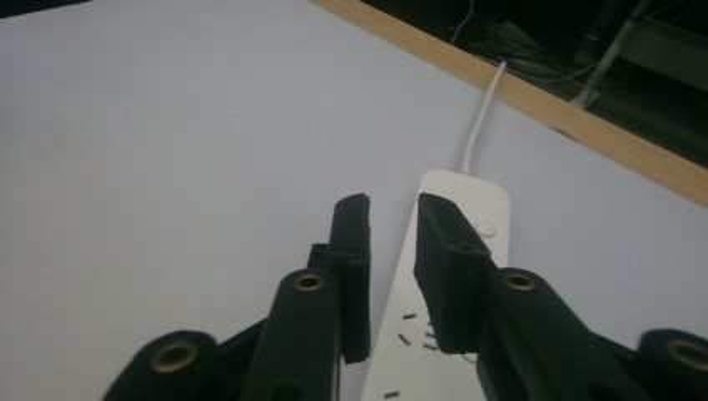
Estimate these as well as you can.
How much farther off is the point at column 478, row 229 than the point at column 406, row 298 (cm)?
about 3.4 cm
How much farther off is the point at column 555, row 62 than the point at column 35, row 194 (cm)?
about 141.6 cm
What's the distance from my viewpoint to the point at column 144, row 199 (cm)?
about 27.7 cm
How far does the camera sit from the point at column 104, row 189 (cm)?
about 28.1 cm
Roughly how far is the point at column 478, row 229 from the point at column 55, row 126 in the actual scene (cm)?
about 36.7 cm
Tell me the distance between the camera and the point at column 55, row 126. Measure in cm.
about 32.1 cm
